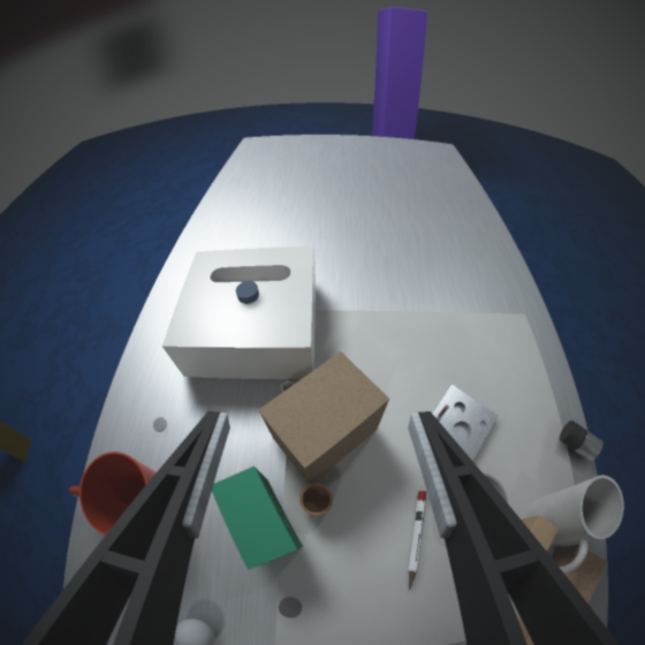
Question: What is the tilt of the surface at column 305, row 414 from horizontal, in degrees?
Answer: 0°

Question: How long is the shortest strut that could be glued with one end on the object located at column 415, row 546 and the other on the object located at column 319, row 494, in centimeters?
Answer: 9.4 cm

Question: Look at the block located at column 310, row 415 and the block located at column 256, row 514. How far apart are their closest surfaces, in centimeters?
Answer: 3.5 cm

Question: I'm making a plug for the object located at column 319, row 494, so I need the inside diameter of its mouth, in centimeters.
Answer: 2.9 cm

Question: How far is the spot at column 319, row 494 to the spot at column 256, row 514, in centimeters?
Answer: 9.1 cm

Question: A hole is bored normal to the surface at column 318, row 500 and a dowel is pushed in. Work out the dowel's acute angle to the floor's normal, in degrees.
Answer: 0°

